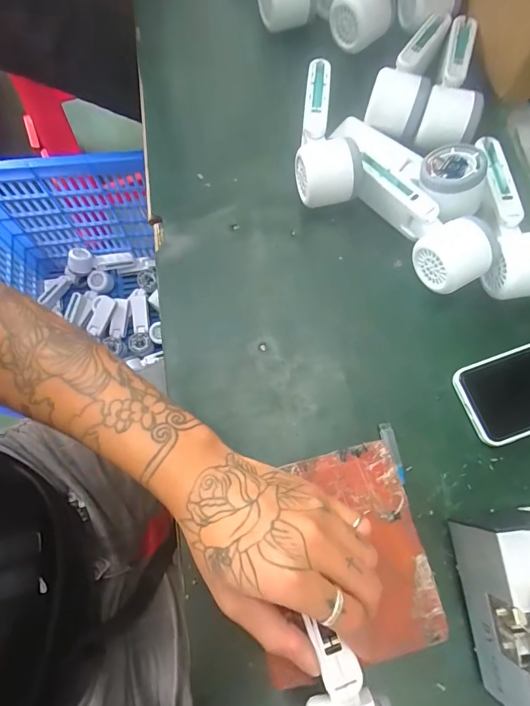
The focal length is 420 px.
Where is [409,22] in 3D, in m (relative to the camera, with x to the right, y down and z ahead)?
(0.171, -0.390, 0.492)

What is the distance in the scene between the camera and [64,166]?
828 millimetres

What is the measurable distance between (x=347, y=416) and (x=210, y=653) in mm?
236

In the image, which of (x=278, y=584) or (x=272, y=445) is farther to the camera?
(x=272, y=445)

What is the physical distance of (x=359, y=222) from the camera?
1.408ft

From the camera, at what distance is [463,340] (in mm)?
399

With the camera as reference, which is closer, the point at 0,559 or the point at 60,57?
the point at 0,559

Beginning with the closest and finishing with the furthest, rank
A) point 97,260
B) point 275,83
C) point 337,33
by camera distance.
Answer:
point 337,33
point 275,83
point 97,260

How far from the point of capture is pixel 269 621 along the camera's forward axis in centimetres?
25.6

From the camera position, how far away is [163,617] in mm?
475

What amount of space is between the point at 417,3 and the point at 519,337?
40.3 cm

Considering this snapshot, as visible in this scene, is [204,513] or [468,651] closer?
[204,513]

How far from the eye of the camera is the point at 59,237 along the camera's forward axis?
3.504ft

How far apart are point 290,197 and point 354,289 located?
0.119 meters

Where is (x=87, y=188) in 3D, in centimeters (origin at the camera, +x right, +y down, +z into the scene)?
(-38.2, -35.5, 89.9)

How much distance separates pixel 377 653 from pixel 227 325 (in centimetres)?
28.7

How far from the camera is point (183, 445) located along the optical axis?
0.282 m

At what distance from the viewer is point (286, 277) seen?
1.361 feet

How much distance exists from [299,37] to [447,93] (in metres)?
0.205

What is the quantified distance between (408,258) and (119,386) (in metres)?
0.302

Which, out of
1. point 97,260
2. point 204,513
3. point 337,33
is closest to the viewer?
point 204,513

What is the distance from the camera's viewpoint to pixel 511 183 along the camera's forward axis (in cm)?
40.9

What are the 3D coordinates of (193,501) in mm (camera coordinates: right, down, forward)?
(-45, 95, 266)
